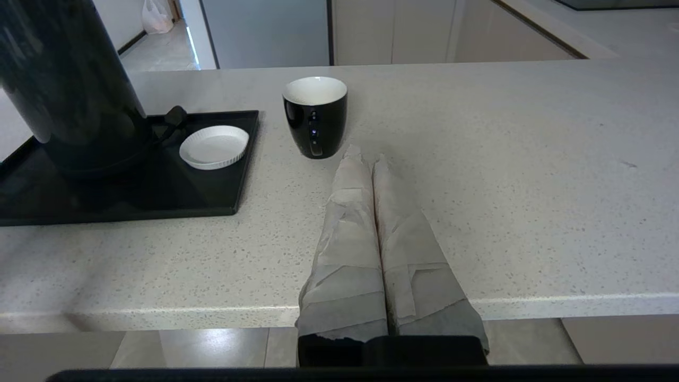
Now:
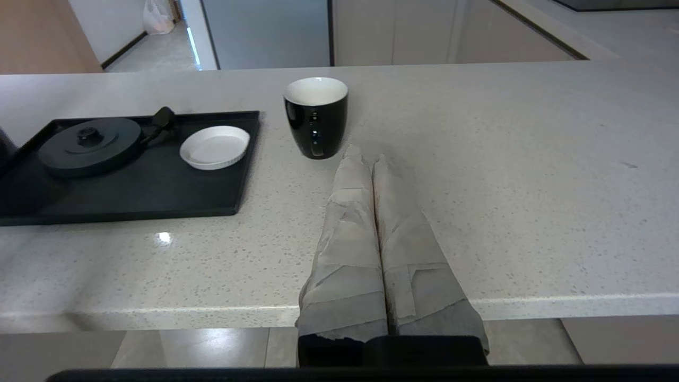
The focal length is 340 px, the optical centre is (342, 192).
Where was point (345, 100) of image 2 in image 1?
[344, 99]
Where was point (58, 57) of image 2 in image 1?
hidden
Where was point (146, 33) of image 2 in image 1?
[145, 32]
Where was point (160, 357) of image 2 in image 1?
[160, 357]
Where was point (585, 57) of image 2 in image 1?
[585, 56]
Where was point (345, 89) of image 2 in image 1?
[344, 89]
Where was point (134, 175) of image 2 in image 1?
[133, 175]
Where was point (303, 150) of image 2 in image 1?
[302, 150]
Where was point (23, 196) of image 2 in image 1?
[21, 196]
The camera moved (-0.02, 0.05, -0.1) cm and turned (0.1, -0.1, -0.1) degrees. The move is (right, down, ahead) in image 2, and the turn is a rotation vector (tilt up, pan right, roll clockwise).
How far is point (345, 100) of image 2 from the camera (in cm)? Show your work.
Match in image 1: (344, 99)
Lens distortion: small
Corrected for the turn = (344, 99) rotated by (-0.1, 0.1, 0.1) degrees = (345, 100)
Disparity in x = 345 - 345 = 0 px, too small to triangulate
Depth by eye ~ 46.7 cm
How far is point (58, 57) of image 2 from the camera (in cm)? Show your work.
Match in image 1: hidden, so can't triangulate
Depth by eye ~ 215.2 cm
